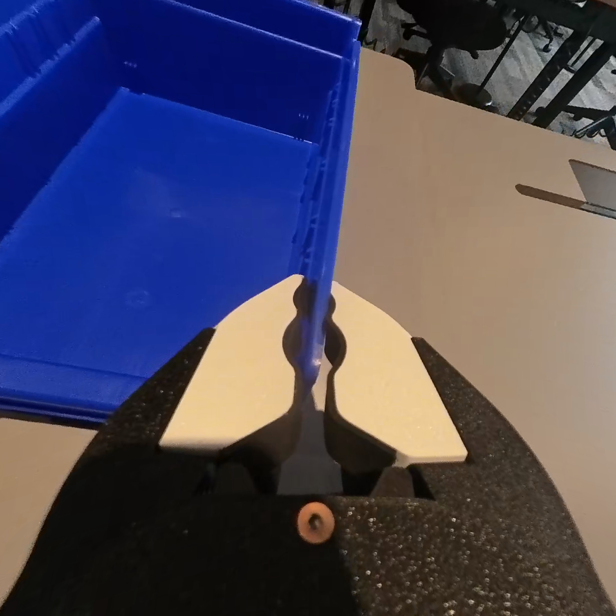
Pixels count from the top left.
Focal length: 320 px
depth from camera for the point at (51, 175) Roughly 23.2 cm.
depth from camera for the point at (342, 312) Roughly 10.2 cm.
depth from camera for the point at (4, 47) Roughly 18.1 cm.
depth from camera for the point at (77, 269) Roughly 20.8 cm.
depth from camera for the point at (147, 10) Roughly 23.7 cm.
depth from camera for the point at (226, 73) Roughly 26.9 cm.
